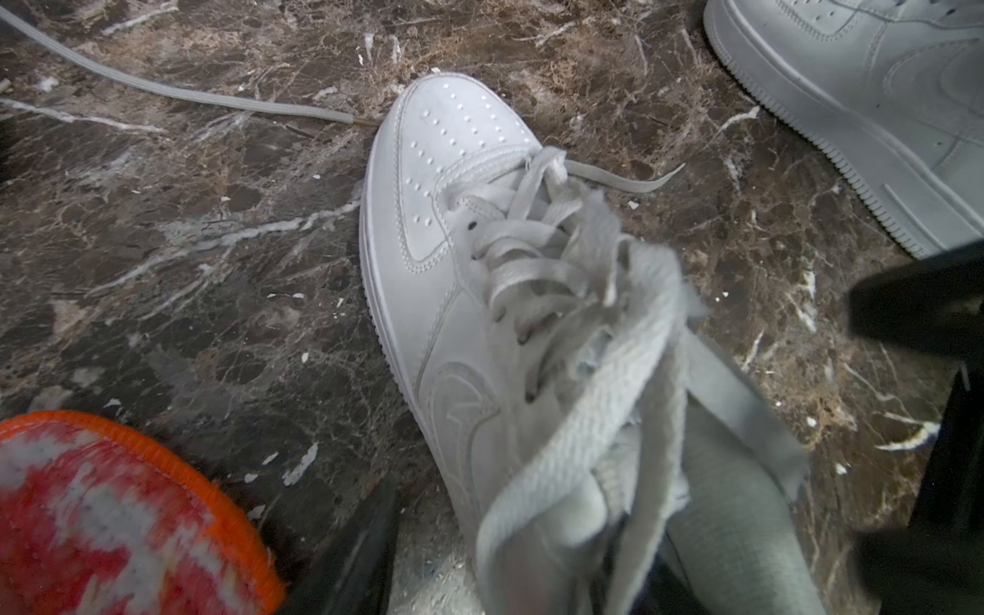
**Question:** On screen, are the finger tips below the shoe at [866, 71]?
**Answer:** Yes.

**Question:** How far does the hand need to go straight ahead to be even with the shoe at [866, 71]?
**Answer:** 21.5 centimeters.

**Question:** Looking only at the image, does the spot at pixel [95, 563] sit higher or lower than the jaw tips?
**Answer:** Lower.

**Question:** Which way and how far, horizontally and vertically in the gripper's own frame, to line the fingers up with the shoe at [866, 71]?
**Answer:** Right by 26.5 centimeters, up by 11.1 centimeters.

